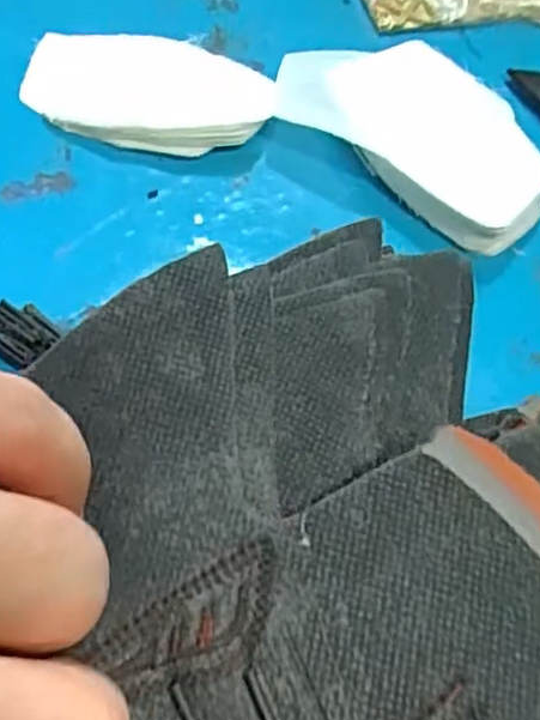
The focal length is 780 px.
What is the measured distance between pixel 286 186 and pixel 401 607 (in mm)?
204

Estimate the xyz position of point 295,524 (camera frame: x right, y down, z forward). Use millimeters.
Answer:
(5, 30, 146)

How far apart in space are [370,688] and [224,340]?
0.070 metres

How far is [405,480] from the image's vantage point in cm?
15.1

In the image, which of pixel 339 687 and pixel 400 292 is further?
pixel 400 292

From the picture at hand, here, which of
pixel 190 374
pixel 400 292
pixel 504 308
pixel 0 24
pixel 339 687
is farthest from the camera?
pixel 0 24

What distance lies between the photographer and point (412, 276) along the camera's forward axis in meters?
0.198

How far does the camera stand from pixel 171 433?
15.2cm

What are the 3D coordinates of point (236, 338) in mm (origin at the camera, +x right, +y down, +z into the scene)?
(-7, -5, 163)

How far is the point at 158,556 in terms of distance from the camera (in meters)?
0.143

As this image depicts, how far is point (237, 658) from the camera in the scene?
5.39 inches

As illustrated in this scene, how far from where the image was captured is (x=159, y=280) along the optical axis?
16.3 centimetres

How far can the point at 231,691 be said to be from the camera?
0.442 ft

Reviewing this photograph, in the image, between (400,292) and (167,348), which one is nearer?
(167,348)

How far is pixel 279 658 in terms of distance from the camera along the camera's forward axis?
0.451 ft

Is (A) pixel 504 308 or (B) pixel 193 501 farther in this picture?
(A) pixel 504 308

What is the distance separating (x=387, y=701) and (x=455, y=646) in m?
0.016

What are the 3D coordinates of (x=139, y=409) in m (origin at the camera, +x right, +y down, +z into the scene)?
(-0.026, 0.010, 0.153)

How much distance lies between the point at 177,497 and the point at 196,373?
0.083ft

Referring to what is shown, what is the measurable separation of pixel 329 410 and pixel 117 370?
44 mm

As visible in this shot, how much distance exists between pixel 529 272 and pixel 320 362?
161mm

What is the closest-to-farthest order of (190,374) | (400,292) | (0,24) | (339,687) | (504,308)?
(339,687), (190,374), (400,292), (504,308), (0,24)

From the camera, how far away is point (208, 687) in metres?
0.135
